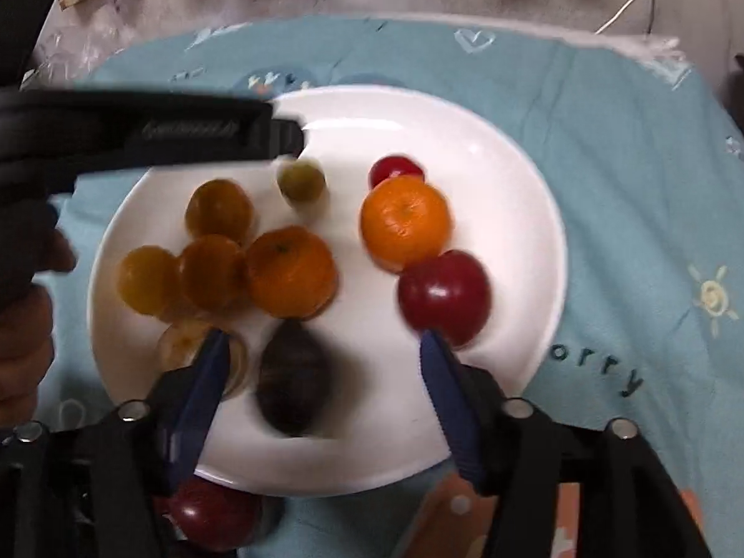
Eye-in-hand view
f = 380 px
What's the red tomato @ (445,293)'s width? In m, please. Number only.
0.037
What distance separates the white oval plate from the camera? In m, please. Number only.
0.139
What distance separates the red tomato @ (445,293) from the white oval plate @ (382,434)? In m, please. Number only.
0.062
